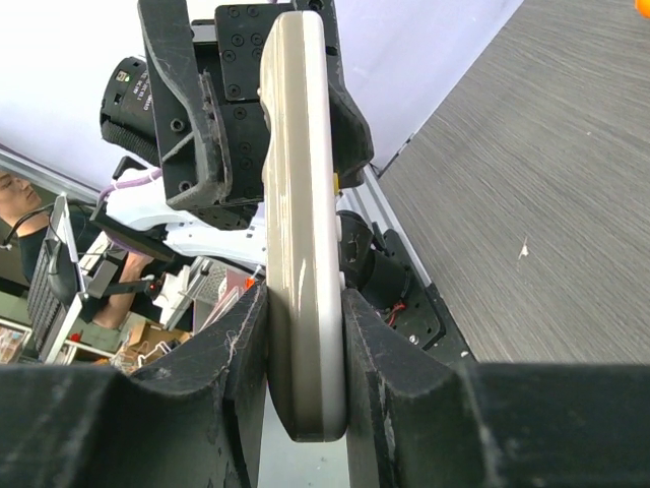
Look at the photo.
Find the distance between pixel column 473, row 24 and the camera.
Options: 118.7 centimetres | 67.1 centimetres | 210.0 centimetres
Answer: 67.1 centimetres
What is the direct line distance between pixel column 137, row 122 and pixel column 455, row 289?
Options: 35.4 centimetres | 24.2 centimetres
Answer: 35.4 centimetres
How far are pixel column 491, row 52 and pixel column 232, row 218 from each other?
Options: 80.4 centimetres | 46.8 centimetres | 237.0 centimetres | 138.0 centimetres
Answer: 46.8 centimetres
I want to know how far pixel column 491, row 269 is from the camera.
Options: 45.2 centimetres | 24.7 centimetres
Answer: 45.2 centimetres
